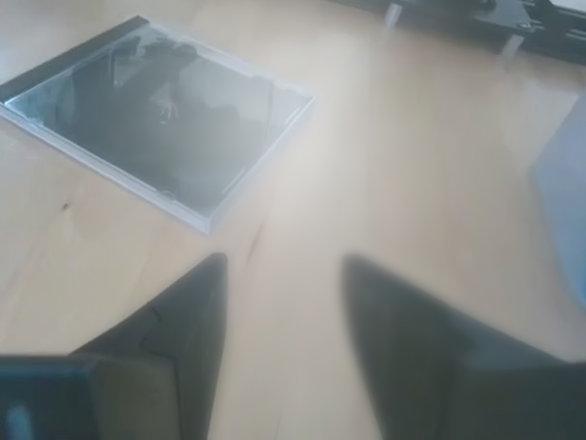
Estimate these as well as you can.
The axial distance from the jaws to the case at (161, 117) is 5.8 inches.
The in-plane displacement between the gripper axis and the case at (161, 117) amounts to 2.4 inches left and 0.9 inches up.
